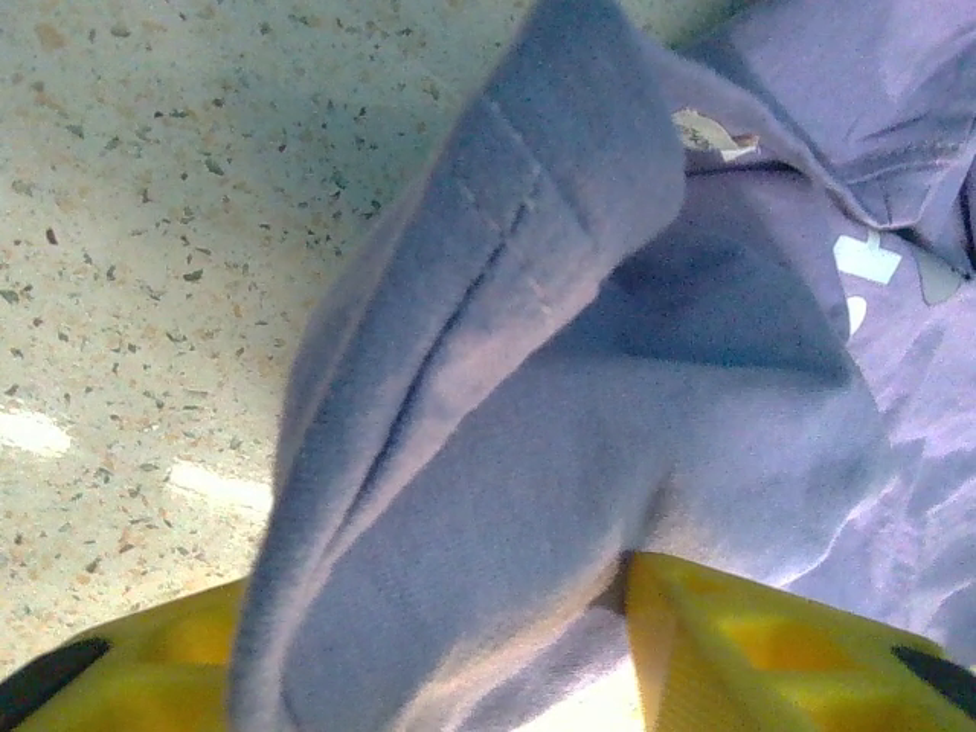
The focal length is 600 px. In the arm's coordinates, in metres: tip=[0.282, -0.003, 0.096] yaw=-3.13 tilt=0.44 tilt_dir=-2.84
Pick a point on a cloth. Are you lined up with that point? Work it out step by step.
Cloth: pixel (452, 488)
Spot straight below the gripper: (496, 583)
Gap right in the picture ≈ -0.007 m
Gap up in the picture ≈ 0.018 m
Picture right, in the arm's axes = (cos(yaw), sin(yaw)) = (cos(-3.13), sin(-3.13)) = (-1.000, -0.012)
Picture up, in the arm's axes = (-sin(yaw), cos(yaw)) = (0.012, -1.000)
Move = gap right · picture right + gap up · picture up = -0.007 · (-1.000, -0.012) + 0.018 · (0.012, -1.000) = (0.007, -0.018) m
New position = tip + move = (0.282, -0.003) + (0.007, -0.018) = (0.289, -0.021) m
Length of the move = √(0.007² + (-0.018)²) = 0.019 m
Lined up (within 0.02 m)? 0.019 < 0.02, so yes
